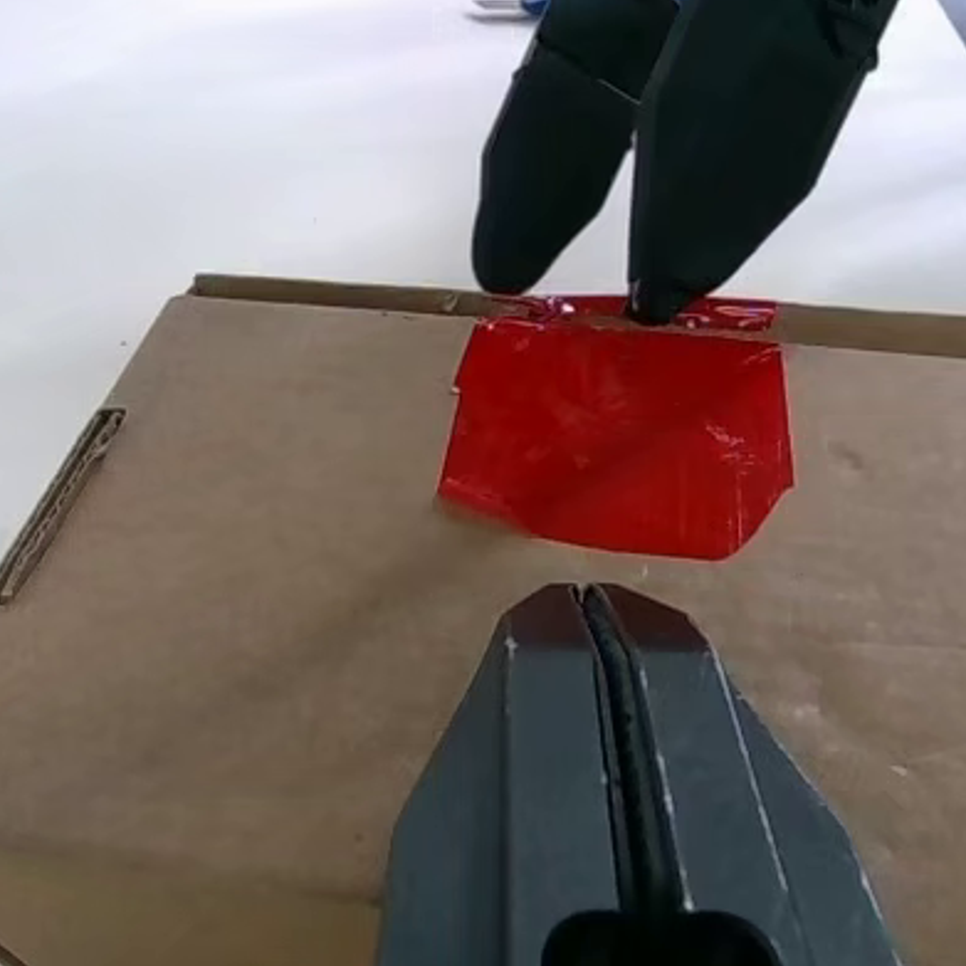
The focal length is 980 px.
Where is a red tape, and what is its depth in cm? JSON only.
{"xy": [621, 438], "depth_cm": 12.6}
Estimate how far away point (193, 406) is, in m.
0.134
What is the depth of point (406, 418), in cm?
13.1
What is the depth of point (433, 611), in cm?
11.0
